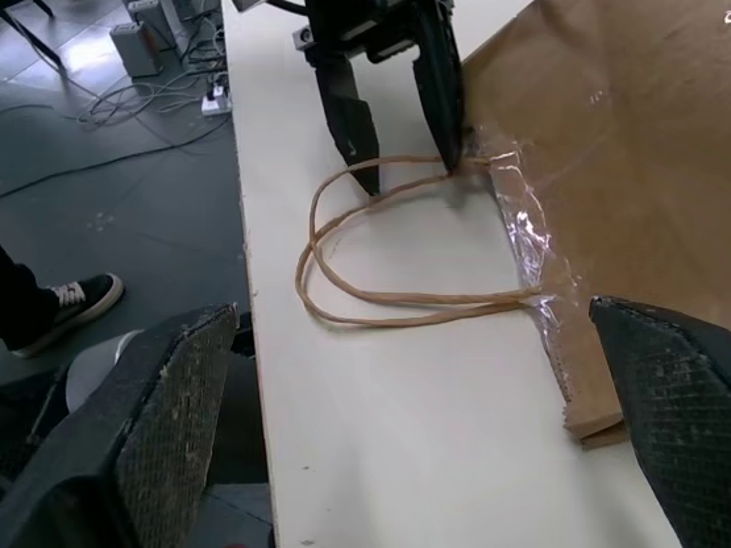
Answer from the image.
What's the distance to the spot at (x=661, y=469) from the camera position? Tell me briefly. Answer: The camera is 8 cm from the spot at (x=661, y=469).
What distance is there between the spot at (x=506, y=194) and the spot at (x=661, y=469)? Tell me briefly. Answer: I'd say 18 cm.
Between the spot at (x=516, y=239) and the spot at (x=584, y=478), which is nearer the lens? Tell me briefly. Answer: The spot at (x=584, y=478), I think.
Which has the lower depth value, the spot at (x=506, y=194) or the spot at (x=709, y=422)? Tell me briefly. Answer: That would be the spot at (x=709, y=422).
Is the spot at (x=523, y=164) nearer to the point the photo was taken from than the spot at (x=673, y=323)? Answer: no
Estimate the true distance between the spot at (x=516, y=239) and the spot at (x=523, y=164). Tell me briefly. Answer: 4 cm
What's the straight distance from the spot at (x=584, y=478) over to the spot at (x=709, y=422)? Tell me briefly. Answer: Around 11 cm.
